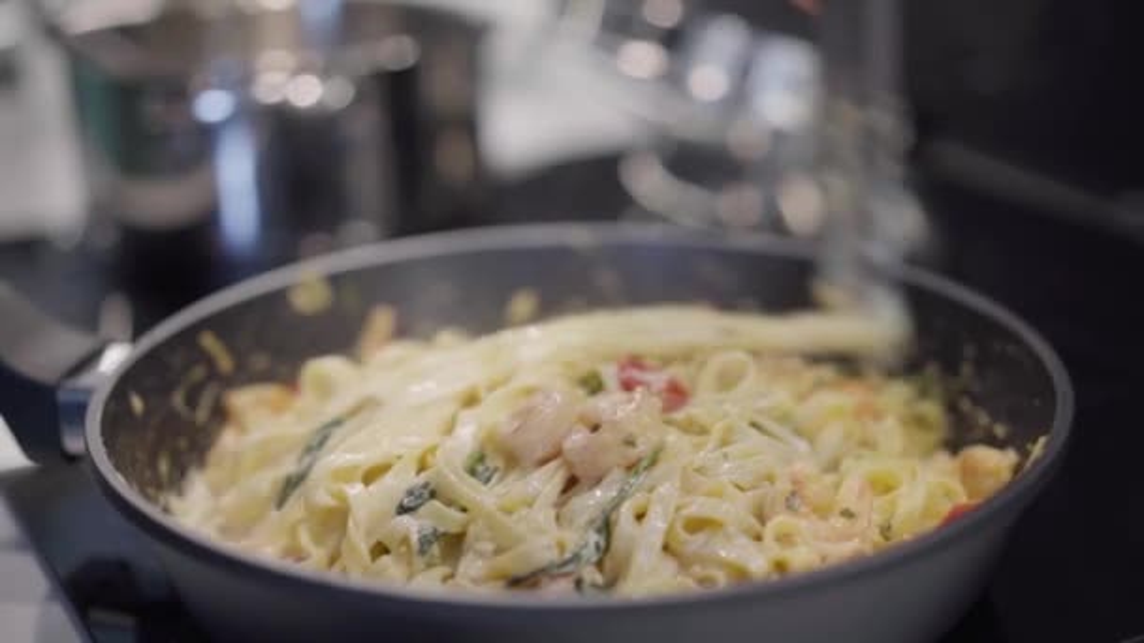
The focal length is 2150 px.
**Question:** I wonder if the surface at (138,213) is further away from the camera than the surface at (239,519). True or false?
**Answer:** True

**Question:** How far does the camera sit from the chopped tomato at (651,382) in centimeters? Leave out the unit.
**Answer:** 65

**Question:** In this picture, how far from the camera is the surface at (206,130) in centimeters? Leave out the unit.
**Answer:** 84

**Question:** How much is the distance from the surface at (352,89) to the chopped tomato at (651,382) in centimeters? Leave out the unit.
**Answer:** 26

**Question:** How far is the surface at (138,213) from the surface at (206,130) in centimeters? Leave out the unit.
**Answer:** 6

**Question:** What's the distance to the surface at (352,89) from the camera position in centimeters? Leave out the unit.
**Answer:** 86

